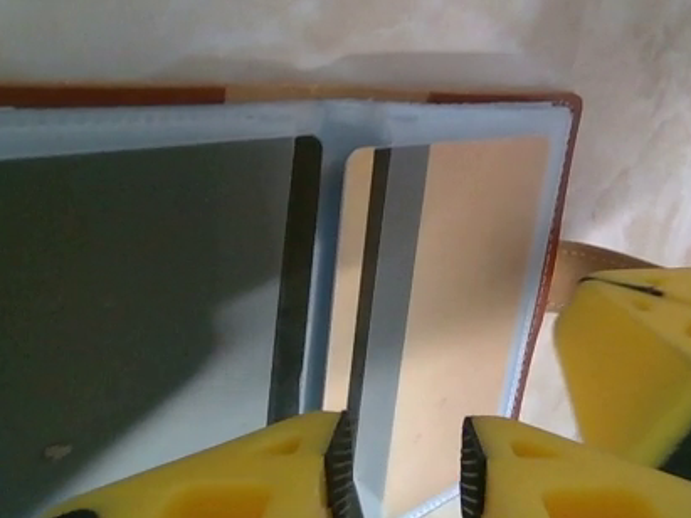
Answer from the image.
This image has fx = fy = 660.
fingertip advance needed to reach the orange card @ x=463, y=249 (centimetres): 5.2
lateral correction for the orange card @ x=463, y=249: right
